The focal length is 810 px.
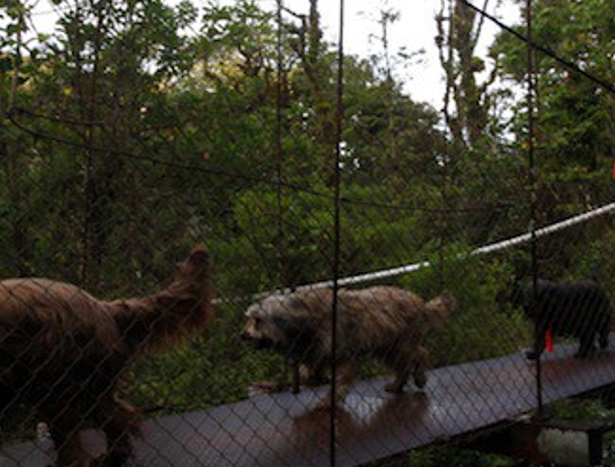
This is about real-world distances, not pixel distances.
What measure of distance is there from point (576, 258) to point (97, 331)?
5872mm

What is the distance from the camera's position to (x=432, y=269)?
6609 millimetres

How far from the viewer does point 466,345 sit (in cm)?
687

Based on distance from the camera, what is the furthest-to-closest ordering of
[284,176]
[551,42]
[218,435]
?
[551,42], [284,176], [218,435]

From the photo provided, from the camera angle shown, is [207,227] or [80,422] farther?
[207,227]

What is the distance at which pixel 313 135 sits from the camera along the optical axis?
328 inches

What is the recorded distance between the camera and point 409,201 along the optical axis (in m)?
7.44

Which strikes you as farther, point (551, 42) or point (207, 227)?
point (551, 42)

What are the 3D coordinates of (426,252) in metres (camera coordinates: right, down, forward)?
(0.98, 0.16, 6.74)

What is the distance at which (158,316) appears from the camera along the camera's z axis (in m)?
2.90

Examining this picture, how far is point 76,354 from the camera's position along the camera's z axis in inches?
99.0

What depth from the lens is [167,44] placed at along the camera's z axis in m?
5.75

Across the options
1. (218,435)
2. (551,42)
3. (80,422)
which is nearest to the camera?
(80,422)

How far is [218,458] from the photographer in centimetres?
304

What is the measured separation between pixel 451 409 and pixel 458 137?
916 cm

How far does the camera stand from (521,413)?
374cm

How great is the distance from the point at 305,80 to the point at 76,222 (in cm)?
875

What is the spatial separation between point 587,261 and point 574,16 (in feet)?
18.1

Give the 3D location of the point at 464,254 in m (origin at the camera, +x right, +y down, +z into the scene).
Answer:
(1.26, 0.18, 6.61)

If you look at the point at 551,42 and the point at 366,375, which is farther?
the point at 551,42

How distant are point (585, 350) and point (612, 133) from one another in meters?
6.31

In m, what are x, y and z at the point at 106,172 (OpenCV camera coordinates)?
(-1.24, -0.37, 5.08)

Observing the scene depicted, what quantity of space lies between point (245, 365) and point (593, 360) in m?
2.27
